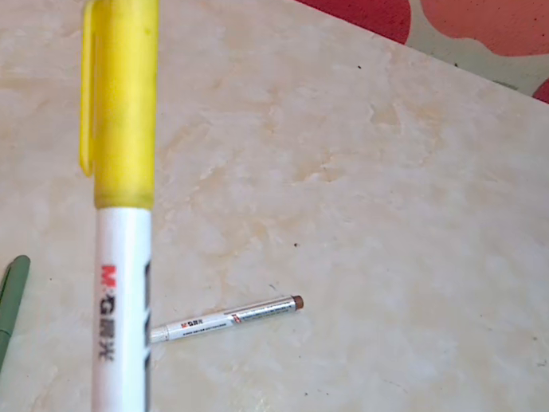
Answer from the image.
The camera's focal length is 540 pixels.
(1) Give me the direct distance from point (24, 338) to point (419, 175). In m, please.
Solution: 0.37 meters
(2) Tell me which of point (431, 373) and point (507, 200) sits nearer to the lens.
Solution: point (431, 373)
(3) Of the two, point (374, 187) and point (45, 360), which one is farther back?
Solution: point (374, 187)
(4) Checking: how far is point (24, 338) from my camera right now, in m?
Solution: 0.33 meters
(5) What distance is point (419, 175) from the camera at, in m?
Solution: 0.53 meters
